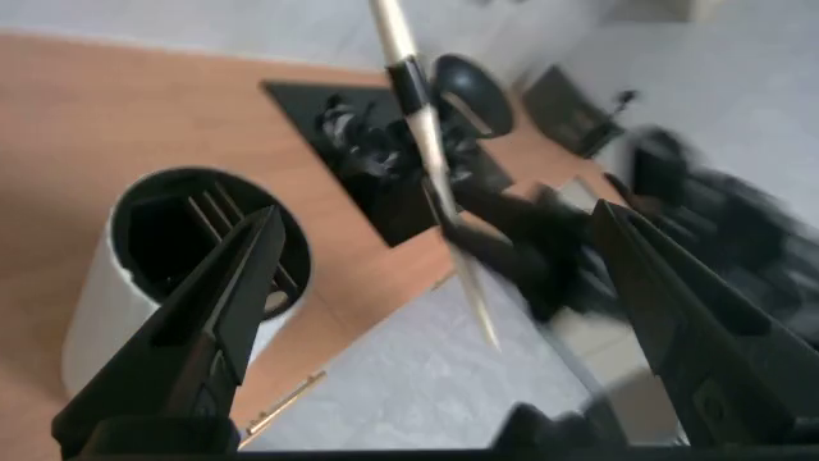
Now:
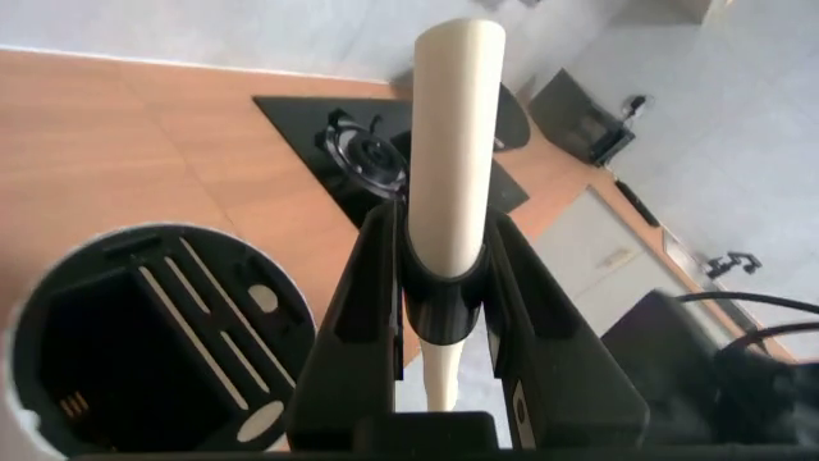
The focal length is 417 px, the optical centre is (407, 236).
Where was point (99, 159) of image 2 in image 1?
[130, 130]
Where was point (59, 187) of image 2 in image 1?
[99, 151]
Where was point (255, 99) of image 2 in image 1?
[263, 83]
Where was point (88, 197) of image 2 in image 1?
[123, 161]
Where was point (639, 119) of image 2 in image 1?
[629, 114]
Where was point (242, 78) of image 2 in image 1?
[250, 65]
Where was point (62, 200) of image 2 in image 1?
[102, 162]
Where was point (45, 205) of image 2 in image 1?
[89, 165]
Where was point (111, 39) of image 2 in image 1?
[138, 27]
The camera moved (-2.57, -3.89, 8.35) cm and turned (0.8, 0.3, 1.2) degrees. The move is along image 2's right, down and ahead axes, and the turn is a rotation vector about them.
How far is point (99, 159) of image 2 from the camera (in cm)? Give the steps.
Same point in image 1: (130, 130)
Lens distortion: small
With the camera's turn undone = (130, 130) rotated by (-0.8, -0.3, -1.2) degrees = (126, 142)
Disparity in x = 126 - 99 = 27 px
Pixels from centre = 126 - 407 = -281 px
Depth = (focal length * move right - pixels from centre * move ahead) / disparity = (417 * (-2.57) - (-281) * 8.35) / 27 = (-1071.69 - (-2346.35)) / 27 = 1274.66 / 27 = 47.2 cm
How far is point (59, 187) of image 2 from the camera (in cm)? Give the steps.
Same point in image 1: (99, 151)
Lens distortion: small
With the camera's turn undone = (99, 151) rotated by (-0.8, -0.3, -1.2) degrees = (95, 163)
Disparity in x = 95 - 59 = 36 px
Pixels from centre = 95 - 407 = -312 px
Depth = (focal length * move right - pixels from centre * move ahead) / disparity = (417 * (-2.57) - (-312) * 8.35) / 36 = (-1071.69 - (-2605.2)) / 36 = 1533.51 / 36 = 42.6 cm
